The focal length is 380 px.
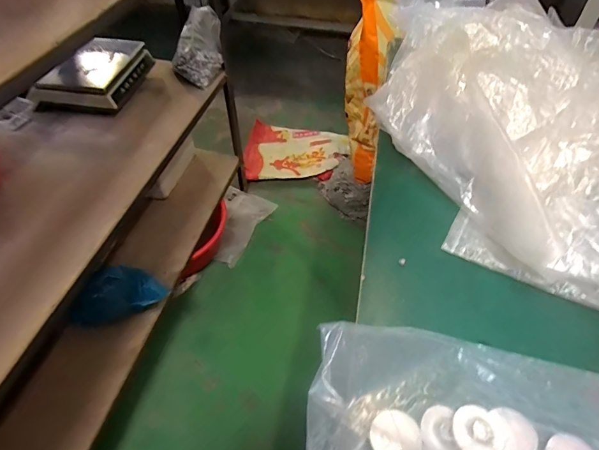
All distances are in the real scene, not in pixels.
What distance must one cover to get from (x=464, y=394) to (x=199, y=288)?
1.103m

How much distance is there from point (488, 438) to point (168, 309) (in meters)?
1.162

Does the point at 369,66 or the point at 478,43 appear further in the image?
the point at 369,66

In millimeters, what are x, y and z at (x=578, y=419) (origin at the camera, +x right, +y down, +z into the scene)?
(344, 239, 480)

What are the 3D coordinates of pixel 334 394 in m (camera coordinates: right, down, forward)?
(0.042, 0.205, 0.464)

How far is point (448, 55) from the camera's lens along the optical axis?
730mm

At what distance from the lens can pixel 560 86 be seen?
2.305 ft

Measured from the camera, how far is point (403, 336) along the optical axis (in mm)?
546

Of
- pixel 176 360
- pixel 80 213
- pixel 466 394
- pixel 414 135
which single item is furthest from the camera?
pixel 176 360

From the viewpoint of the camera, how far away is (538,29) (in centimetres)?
74.8

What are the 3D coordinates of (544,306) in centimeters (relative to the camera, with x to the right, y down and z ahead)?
(37.2, 12.3, 58.9)

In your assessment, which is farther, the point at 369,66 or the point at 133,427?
the point at 369,66

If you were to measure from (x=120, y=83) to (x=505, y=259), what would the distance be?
105.9 centimetres

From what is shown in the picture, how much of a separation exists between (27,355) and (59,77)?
733mm

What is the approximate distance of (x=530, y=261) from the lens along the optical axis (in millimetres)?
581

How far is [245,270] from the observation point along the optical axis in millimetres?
1487

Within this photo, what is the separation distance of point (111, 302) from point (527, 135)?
3.395 ft

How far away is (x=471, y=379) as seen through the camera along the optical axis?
1.672 feet

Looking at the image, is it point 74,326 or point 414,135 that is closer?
point 414,135

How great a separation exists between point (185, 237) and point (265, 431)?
2.182ft

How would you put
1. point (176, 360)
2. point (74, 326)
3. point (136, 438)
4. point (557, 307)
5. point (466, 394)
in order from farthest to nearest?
point (176, 360) > point (136, 438) > point (74, 326) > point (557, 307) > point (466, 394)

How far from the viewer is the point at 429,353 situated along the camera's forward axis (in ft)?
1.744

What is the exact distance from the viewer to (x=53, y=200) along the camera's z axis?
890 millimetres
